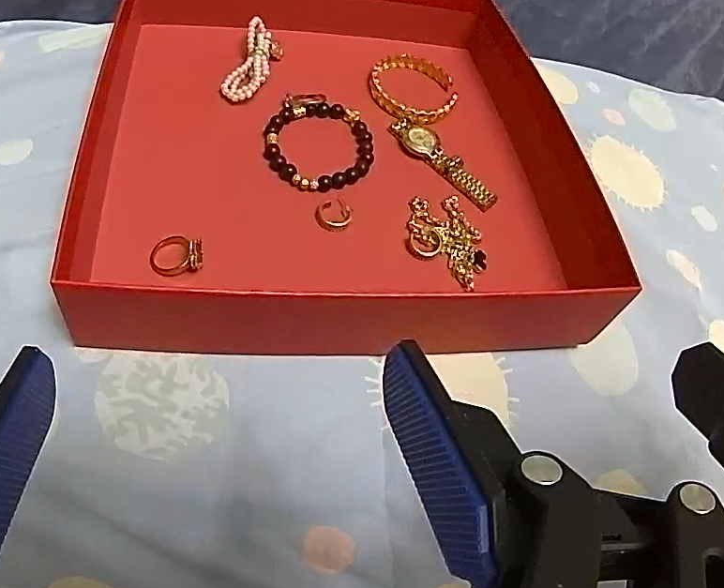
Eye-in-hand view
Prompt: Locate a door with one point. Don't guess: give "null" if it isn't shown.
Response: null

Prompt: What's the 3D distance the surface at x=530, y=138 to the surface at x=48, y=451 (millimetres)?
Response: 294 mm

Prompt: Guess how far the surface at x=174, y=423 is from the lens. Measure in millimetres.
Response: 210 mm

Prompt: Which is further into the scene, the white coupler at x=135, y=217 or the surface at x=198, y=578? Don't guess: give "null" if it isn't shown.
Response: null

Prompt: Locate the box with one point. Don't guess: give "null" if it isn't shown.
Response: x=341, y=321

